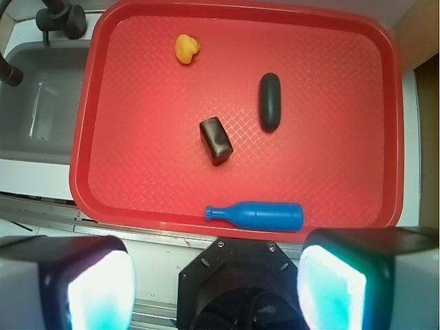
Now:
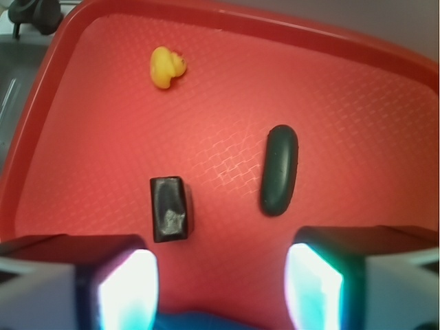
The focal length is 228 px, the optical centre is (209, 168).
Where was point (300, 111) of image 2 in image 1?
[280, 63]
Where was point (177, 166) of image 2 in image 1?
[208, 113]
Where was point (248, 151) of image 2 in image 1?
[253, 95]
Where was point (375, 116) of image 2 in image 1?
[328, 59]
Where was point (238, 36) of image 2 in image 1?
[229, 21]
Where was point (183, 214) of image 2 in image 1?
[226, 134]
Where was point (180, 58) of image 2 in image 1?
[196, 40]
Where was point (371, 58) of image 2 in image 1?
[319, 22]
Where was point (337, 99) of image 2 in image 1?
[302, 52]
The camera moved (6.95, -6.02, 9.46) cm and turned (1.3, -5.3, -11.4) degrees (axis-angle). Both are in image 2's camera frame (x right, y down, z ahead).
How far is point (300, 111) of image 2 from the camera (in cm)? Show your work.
Same point in image 1: (280, 63)
Lens distortion: small
Corrected for the turn = (280, 63) rotated by (-1.3, 5.3, 11.4) degrees = (323, 84)
Parallax in y = 84 − 111 = -27 px
Pixels from centre = 84 − 168 = -84 px
Depth = (focal length × move down − pixels from centre × move ahead) ÷ parallax = (228 × (-6.02) − (-84) × 9.46) ÷ (-27) = (-1372.56 − (-794.64)) ÷ (-27) = -577.92 ÷ (-27) = 21.4 cm
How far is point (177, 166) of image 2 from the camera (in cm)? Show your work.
Same point in image 1: (208, 113)
Lens distortion: small
Corrected for the turn = (208, 113) rotated by (-1.3, 5.3, 11.4) degrees = (239, 121)
Parallax in x = 239 − 177 = 62 px
Pixels from centre = 239 − 209 = 30 px
Depth = (focal length × move right − pixels from centre × move ahead) ÷ parallax = (228 × 6.95 − 30 × 9.46) ÷ 62 = (1584.6 − 283.8) ÷ 62 = 1300.8 ÷ 62 = 21.0 cm
